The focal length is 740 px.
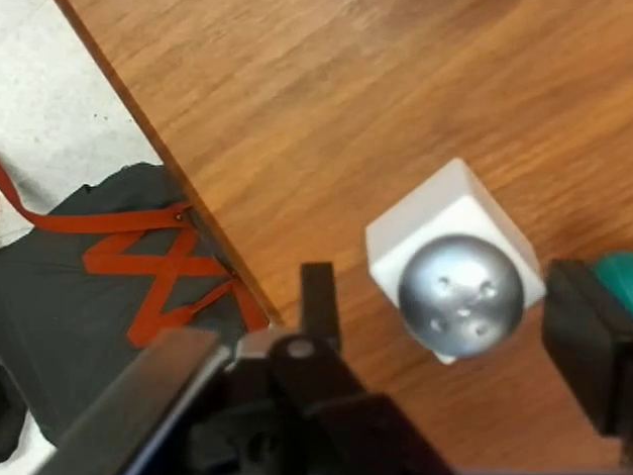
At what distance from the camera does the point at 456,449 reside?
240mm

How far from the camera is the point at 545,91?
0.718 ft

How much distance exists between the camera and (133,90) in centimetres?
23.4

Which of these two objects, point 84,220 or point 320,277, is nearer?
point 320,277

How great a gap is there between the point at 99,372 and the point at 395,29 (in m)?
0.854

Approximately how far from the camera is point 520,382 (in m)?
0.234

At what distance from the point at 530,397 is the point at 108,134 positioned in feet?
2.863

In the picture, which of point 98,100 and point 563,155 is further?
point 98,100

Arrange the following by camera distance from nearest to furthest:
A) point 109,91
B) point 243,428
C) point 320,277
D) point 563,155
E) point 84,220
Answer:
point 243,428, point 320,277, point 563,155, point 84,220, point 109,91

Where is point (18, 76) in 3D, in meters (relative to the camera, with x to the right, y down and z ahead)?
(-0.406, -0.220, 1.010)

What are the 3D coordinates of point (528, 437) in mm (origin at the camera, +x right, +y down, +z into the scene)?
(68, 64, 237)

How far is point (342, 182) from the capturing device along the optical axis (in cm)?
23.1

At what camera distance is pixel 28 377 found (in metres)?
1.005

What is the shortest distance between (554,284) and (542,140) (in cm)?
7.0

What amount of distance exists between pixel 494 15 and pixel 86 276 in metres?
0.830

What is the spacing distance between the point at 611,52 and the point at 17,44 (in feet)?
3.112

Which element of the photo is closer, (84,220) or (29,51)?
(84,220)

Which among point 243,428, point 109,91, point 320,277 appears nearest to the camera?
point 243,428

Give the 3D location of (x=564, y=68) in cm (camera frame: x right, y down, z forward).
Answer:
(7.3, -5.0, 21.7)

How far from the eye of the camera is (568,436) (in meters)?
0.235

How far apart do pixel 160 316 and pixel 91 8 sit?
2.489 ft

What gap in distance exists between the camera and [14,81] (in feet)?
3.318

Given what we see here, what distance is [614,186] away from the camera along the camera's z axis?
0.221 m
